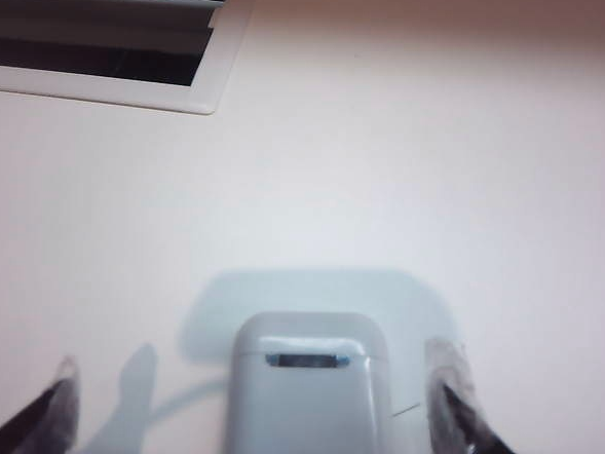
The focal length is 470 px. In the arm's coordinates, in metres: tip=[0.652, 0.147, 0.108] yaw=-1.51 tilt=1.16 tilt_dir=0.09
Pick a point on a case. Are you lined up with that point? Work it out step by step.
Case: pixel (308, 387)
Where the gripper would land if lowered vertically: (267, 414)
Error right in the image ≈ 0.010 m
Error up in the image ≈ 0.006 m
Image right, in the arm's axes = (cos(yaw), sin(yaw)) = (cos(-1.51), sin(-1.51)) = (0.061, -0.998)
Image up, in the arm's axes = (-sin(yaw), cos(yaw)) = (0.998, 0.061)
Move = error right * image right + error up * image up = 0.010 * (0.061, -0.998) + 0.006 * (0.998, 0.061) = (0.007, -0.010) m
Goal = tip + move = (0.652, 0.147) + (0.007, -0.010) = (0.659, 0.137) m
Length of the move = sqrt(0.007^2 + (-0.010)^2) = 0.012 m
Lined up (within 0.02 m)? 0.012 < 0.02, so yes
